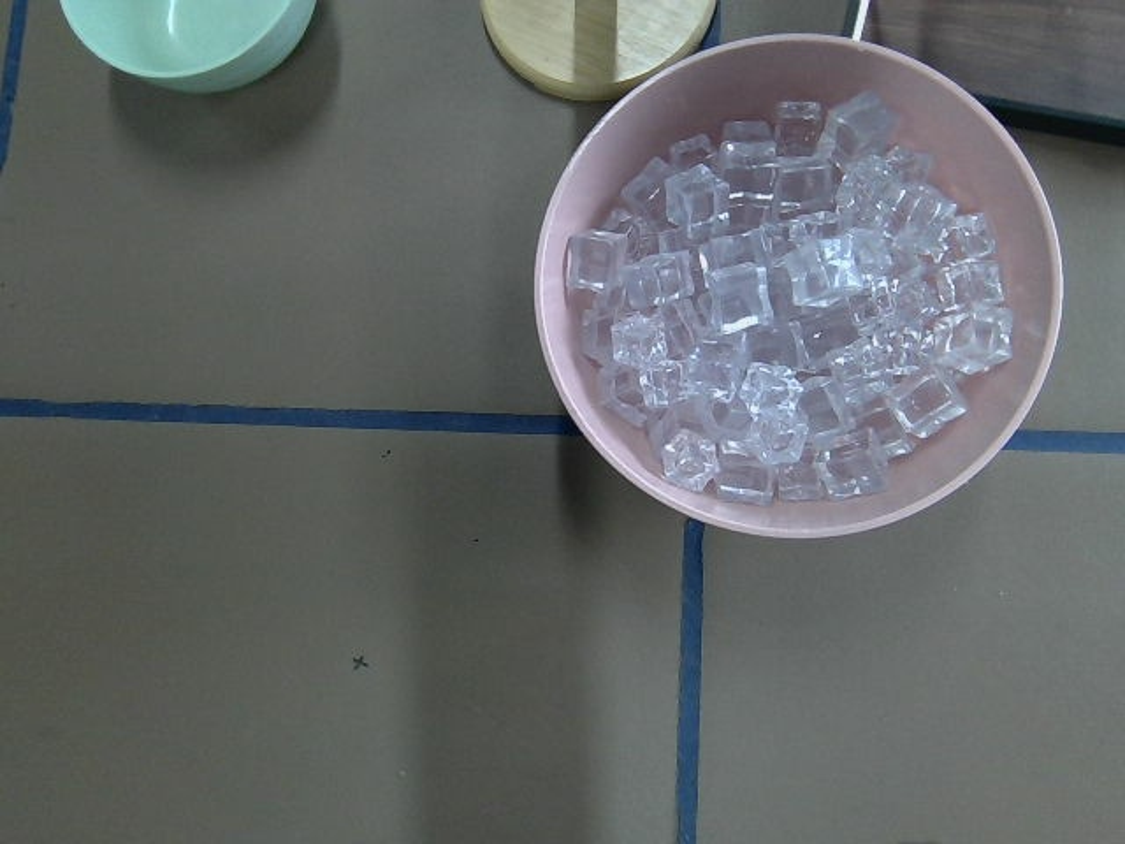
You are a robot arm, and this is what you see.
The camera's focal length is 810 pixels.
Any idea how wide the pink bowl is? 8.1 inches
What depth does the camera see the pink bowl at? 13.6 inches
